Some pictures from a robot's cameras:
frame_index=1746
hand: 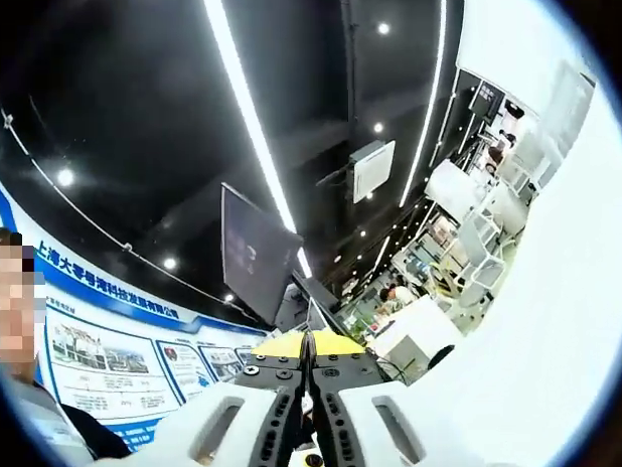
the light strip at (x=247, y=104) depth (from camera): 139 cm
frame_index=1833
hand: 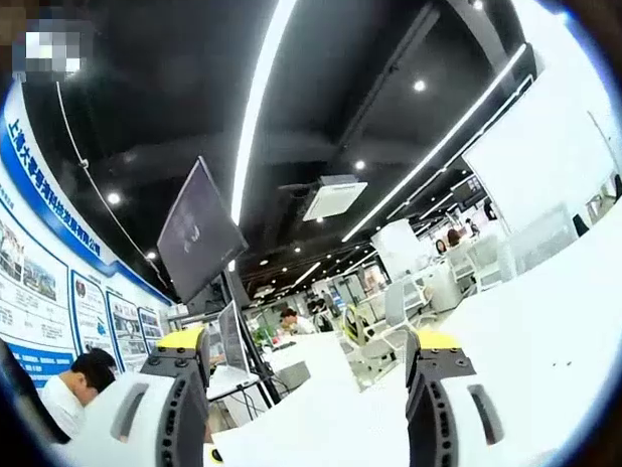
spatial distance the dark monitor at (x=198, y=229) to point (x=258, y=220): 318 cm
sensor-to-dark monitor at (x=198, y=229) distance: 66 cm
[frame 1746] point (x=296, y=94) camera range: 207 cm
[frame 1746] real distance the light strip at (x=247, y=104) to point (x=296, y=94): 96 cm
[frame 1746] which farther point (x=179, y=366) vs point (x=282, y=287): point (x=179, y=366)
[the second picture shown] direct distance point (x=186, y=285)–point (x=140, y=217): 257 cm
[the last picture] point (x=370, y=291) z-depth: 480 cm
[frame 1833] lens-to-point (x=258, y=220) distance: 378 cm
